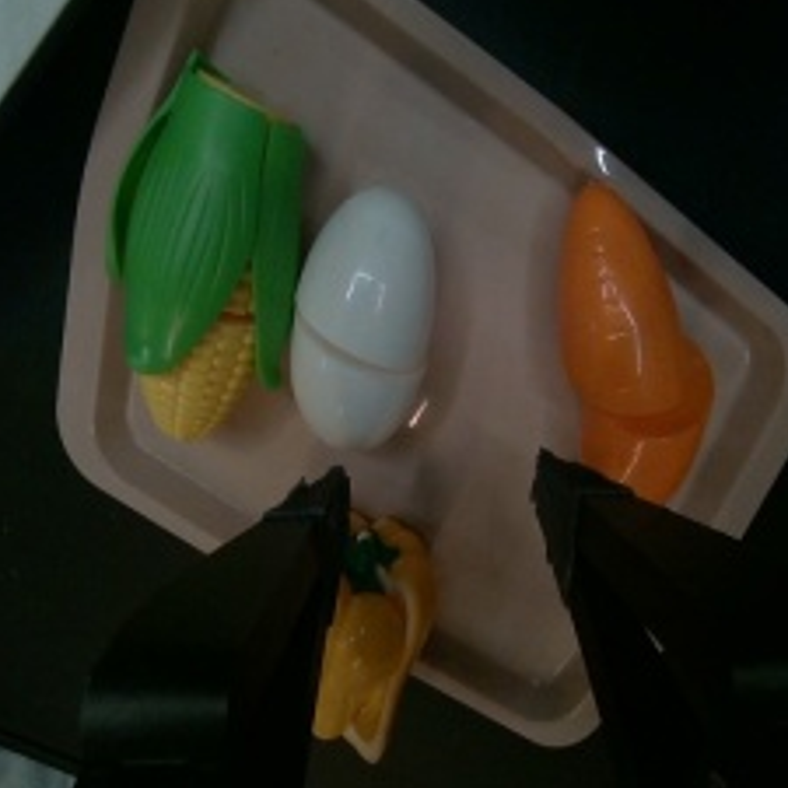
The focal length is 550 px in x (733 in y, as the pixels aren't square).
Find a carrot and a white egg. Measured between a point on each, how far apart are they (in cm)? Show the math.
Carrot: at (621, 327), depth: about 15.4 cm
White egg: at (365, 313), depth: about 14.5 cm
Difference in the image plane: about 7.1 cm
Depth difference = 15.4 - 14.5 = 0.9 cm
Straight-line distance = sqrt(difference in the image plane^2 + depth difference^2) = sqrt(7.1^2 + 0.9^2) = 7.2 cm
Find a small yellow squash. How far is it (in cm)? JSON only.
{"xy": [372, 642], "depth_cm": 16.1}
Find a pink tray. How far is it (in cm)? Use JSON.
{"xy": [495, 187], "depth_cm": 16.6}
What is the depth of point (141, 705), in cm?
7.0
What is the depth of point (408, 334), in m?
0.150
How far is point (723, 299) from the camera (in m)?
0.172
